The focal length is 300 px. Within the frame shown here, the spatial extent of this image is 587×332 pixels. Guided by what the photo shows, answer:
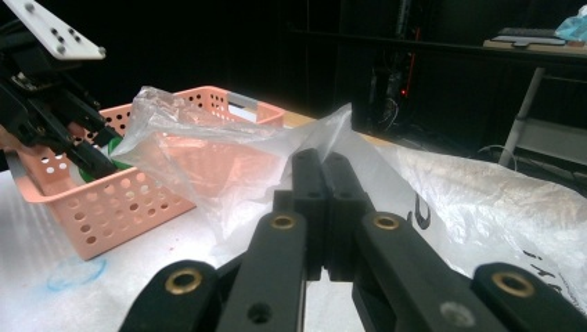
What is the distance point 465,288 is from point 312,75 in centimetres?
159.6

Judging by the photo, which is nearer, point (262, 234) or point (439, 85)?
point (262, 234)

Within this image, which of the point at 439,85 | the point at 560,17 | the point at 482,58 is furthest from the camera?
the point at 439,85

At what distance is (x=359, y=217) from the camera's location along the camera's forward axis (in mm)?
79

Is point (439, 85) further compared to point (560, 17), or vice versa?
point (439, 85)

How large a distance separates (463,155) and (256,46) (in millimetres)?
1263

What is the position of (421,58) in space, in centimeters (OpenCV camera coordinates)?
(79.7, -66.5, 185.9)

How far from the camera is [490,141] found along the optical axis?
1.580 m

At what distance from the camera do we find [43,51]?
24.5 centimetres

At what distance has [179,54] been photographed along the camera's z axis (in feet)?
4.105

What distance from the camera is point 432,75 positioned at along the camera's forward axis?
1.811 metres

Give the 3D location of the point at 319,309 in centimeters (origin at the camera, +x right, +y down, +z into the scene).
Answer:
(2.0, 11.2, 23.5)

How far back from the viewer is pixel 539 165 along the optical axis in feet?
4.802

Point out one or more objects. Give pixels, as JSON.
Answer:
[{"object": "crumpled clear plastic bag", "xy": [229, 148]}]

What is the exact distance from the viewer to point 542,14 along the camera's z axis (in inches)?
56.78

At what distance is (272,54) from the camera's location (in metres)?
1.549

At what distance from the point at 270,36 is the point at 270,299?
63.43 inches

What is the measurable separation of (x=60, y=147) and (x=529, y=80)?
1745mm
